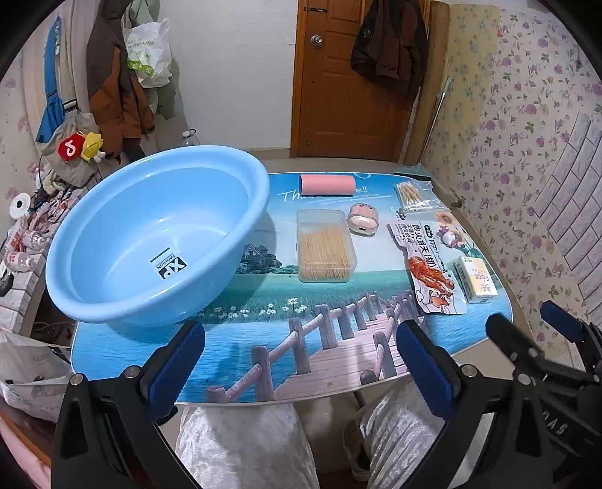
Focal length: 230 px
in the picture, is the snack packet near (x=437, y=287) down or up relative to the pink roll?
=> down
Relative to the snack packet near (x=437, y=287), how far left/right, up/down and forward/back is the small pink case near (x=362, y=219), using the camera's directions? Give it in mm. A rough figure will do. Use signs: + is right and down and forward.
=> [-77, -82, 56]
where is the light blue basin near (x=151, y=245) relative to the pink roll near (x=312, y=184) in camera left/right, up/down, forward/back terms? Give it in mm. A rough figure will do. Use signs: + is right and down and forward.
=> [-217, 94, -75]
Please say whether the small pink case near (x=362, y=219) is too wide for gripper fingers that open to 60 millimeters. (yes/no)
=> no
